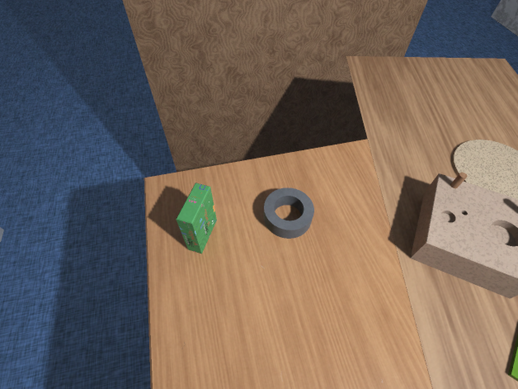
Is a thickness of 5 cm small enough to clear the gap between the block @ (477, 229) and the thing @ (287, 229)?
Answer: yep
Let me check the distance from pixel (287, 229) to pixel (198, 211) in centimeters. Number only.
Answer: 10
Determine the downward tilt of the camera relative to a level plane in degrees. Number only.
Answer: 55
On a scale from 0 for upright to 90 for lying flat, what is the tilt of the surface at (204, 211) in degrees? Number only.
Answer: 0
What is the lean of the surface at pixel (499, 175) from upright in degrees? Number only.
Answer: 90
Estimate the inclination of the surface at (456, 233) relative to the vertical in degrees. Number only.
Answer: 90
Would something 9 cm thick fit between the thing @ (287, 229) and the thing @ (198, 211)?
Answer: nope
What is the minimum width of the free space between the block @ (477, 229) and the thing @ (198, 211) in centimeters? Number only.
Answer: 21
